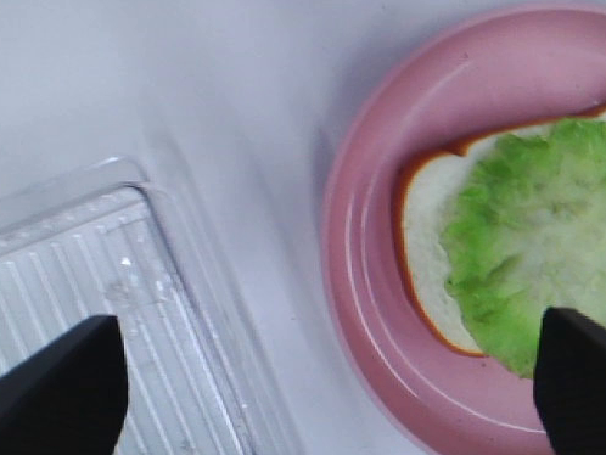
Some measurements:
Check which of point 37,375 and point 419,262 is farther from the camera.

Point 419,262.

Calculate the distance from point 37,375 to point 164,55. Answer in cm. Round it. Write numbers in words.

Twenty-one centimetres.

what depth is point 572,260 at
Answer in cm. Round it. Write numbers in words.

Twenty-six centimetres.

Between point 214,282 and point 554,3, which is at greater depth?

Point 214,282.

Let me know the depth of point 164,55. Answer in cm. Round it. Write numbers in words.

Twenty-eight centimetres.

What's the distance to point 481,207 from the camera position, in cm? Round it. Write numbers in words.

Twenty-six centimetres.

